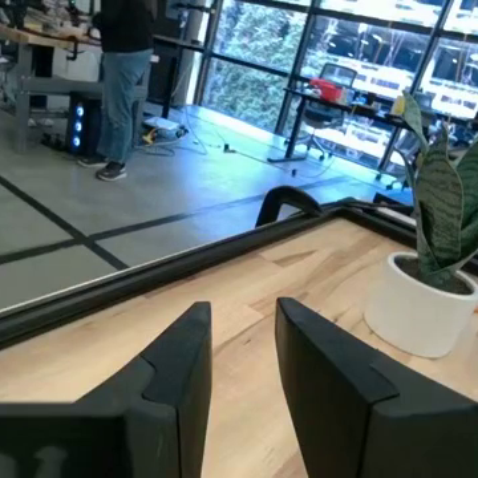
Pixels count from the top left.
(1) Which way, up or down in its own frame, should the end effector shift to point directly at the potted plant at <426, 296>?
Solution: down
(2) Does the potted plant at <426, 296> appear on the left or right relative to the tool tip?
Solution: right
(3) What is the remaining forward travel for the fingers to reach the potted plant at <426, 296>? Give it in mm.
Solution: approx. 279 millimetres
